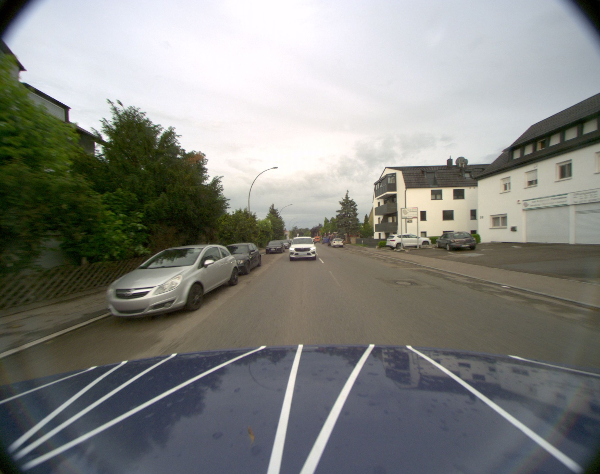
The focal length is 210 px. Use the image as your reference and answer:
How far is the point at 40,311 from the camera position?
5.11 metres

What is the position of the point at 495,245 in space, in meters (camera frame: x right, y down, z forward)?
(16.39, 0.55, 17.74)

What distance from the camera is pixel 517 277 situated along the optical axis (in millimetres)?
7976

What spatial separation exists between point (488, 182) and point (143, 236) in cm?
2852

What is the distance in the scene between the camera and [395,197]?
3234 centimetres

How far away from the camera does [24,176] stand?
4426 mm

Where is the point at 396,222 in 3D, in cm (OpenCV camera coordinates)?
(1398, -244, 3096)

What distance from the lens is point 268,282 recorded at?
26.7 ft

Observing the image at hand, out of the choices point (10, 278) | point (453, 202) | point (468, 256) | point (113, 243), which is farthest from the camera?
point (453, 202)

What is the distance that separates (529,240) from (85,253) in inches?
1109

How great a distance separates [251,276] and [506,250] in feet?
56.7

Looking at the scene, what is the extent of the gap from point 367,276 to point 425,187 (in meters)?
25.2

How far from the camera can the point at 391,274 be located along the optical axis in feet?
30.7

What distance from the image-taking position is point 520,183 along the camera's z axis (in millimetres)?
17911

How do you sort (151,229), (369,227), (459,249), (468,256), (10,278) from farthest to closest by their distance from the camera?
(369,227)
(459,249)
(468,256)
(151,229)
(10,278)

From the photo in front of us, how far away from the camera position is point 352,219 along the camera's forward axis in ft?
158

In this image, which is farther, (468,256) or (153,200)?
(468,256)

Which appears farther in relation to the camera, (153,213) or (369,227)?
(369,227)

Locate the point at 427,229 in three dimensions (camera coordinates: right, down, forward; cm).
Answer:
(1700, -132, 2830)

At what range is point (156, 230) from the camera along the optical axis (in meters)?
8.98

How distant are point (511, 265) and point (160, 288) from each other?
46.8 feet

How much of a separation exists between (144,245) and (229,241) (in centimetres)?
1463

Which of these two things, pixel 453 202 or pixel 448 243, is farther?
pixel 453 202
